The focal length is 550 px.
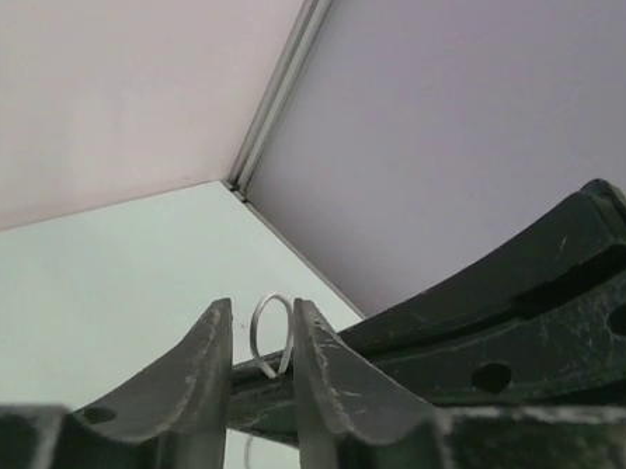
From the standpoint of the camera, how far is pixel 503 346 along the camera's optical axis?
14.8 cm

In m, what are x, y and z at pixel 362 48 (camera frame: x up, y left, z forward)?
(0.250, -0.066, 0.751)

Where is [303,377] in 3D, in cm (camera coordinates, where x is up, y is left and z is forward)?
(-3.2, 0.2, 12.3)

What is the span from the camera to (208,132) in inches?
30.95

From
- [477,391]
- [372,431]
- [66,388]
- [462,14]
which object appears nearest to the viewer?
[372,431]

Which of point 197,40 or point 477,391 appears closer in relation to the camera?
point 477,391

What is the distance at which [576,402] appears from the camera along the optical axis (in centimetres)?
13.7

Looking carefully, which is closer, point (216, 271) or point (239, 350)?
point (239, 350)

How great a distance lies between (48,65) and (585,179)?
1.914 ft

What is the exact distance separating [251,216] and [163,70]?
0.27 m

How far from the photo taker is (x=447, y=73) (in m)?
0.70

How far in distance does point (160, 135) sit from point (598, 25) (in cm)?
51.5

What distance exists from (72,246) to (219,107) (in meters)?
0.28

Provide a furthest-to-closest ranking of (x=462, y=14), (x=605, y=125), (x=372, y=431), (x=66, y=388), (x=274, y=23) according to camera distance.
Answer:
(x=274, y=23) → (x=462, y=14) → (x=605, y=125) → (x=66, y=388) → (x=372, y=431)

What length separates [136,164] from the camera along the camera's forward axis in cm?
71.2

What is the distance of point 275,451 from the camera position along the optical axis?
53.9 cm

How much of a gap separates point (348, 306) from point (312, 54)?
1.196 feet

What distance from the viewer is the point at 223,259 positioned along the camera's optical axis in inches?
28.59

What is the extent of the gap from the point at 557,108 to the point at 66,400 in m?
0.60

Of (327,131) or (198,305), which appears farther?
(327,131)

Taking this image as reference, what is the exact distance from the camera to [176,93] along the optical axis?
0.68m

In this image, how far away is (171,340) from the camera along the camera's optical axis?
0.58m

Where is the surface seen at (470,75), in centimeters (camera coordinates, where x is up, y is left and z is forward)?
(19.1, -18.9, 68.0)
